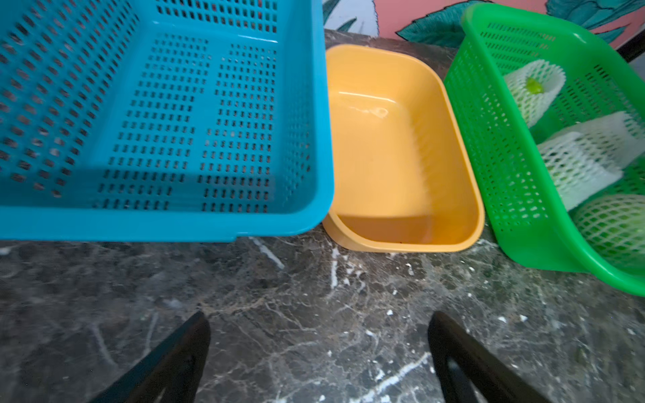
Input: Tell me the horizontal and vertical moves to align the end effector with the blue basket located at <166, 132>. Use inches.
Output: left: 6.8 inches / up: 1.2 inches
Input: what sideways move puts the gripper in line with the yellow tub located at <406, 205>, in inches?
Output: right: 4.4 inches
